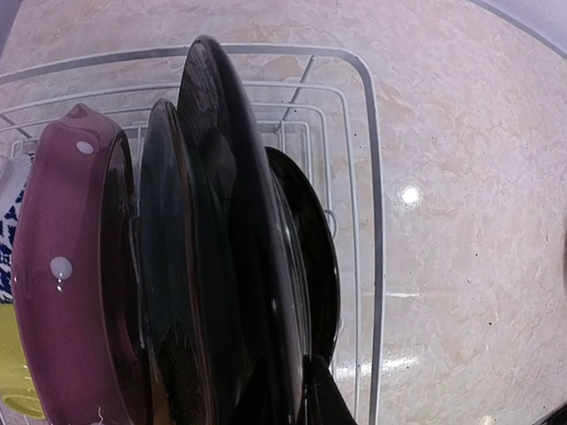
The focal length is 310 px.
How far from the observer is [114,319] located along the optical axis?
8.7 cm

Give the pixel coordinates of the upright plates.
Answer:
(213, 222)

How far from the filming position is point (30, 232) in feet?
0.220

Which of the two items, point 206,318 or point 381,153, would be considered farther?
point 381,153

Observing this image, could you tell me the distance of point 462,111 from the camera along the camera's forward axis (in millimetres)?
319

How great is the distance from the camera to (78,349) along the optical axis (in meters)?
0.071

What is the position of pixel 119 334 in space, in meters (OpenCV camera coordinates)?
(-0.055, 0.040, 0.089)

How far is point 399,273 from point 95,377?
27.9 cm

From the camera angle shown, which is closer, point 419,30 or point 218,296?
point 218,296

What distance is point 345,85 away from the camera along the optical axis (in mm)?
291

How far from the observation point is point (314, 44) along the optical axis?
286 mm

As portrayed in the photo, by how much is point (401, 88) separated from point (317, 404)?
32.0 centimetres

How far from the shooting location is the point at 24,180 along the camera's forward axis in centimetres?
14.0

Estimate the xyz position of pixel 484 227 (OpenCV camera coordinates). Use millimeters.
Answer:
(236, 17, 318)

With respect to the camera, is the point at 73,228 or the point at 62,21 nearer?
the point at 73,228

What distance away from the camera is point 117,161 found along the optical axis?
111mm

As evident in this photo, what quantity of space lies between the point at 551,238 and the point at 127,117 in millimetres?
566

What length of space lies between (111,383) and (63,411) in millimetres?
19
